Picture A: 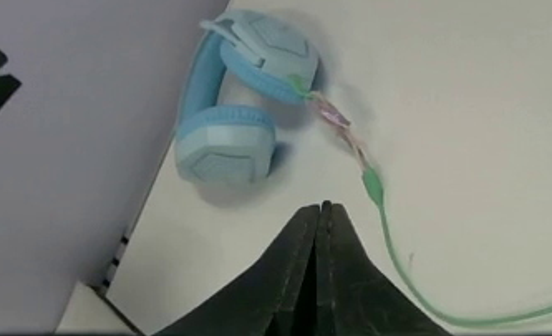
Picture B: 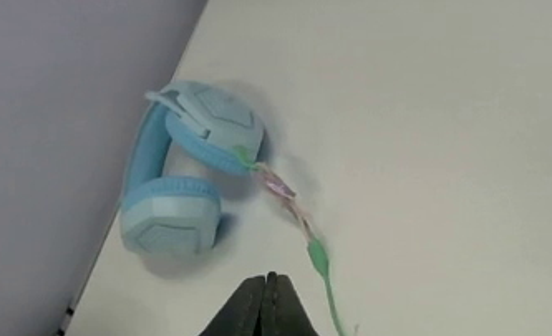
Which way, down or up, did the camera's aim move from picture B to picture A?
down
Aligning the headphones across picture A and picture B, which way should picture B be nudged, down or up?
up
